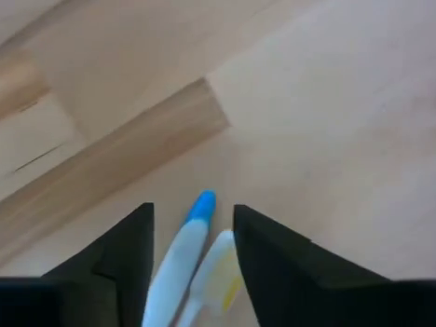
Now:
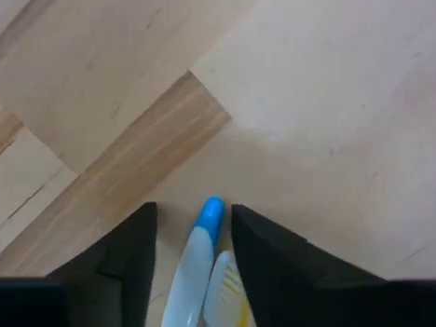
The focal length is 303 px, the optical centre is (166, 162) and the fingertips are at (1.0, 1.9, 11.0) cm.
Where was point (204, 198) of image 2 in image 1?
[198, 192]
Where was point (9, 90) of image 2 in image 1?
[46, 60]
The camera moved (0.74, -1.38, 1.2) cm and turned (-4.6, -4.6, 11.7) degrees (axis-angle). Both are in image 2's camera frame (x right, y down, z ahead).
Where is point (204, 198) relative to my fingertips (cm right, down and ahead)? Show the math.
In image 1: (198, 192)
Lens distortion: small
Without the rotation = (198, 192) rotated by (4.6, 4.6, -11.7) degrees = (226, 158)
Shift in y = 158 − 198 = -40 px
Pixels from centre = 158 − 162 = -4 px
Depth = (focal length × move down − pixels from centre × move ahead) / shift = (303 × (-1.38) − (-4) × 1.2) / (-40) = (-418.14 − (-4.8)) / (-40) = -413.34 / (-40) = 10.3 cm
Right of the camera = (x − centre x) × depth / focal length = (204 − 166) × 10.3 / 303 = 1.3 cm
Down from the camera = (y − centre y) × depth / focal length = (198 − 162) × 10.3 / 303 = 1.2 cm
Offset = (right, down, depth) − fingertips = (1.3, 1.2, 10.3) − (1.0, 1.9, 11.0) = (0.3, -0.7, -0.7) cm
Would the fingertips close on that exact spot? yes
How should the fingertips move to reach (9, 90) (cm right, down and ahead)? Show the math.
In image 1: (46, 60)
Lens distortion: small
Without the rotation = (46, 60) rotated by (4.6, 4.6, -11.7) degrees = (50, 60)
Shift in x = 50 − 9 = 41 px
Pixels from centre = 50 − 166 = -116 px
Depth = (focal length × move right − pixels from centre × move ahead) / shift = (303 × 0.74 − (-116) × 1.2) / 41 = (224.22 − (-139.2)) / 41 = 363.42 / 41 = 8.9 cm
Right of the camera = (x − centre x) × depth / focal length = (9 − 166) × 8.9 / 303 = -4.6 cm
Down from the camera = (y − centre y) × depth / focal length = (90 − 162) × 8.9 / 303 = -2.1 cm
Offset = (right, down, depth) − fingertips = (-4.6, -2.1, 8.9) − (1.0, 1.9, 11.0) = (-5.6, -4.0, -2.1) cm
Would the fingertips close on that exact spot? no
